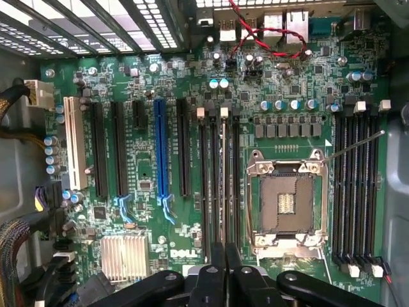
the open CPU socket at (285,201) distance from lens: 239 mm
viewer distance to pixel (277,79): 229 mm
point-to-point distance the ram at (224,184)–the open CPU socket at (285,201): 61 mm
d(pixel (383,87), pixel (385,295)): 194 mm
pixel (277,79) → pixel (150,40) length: 116 mm
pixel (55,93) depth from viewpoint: 240 mm
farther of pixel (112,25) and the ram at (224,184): the ram at (224,184)
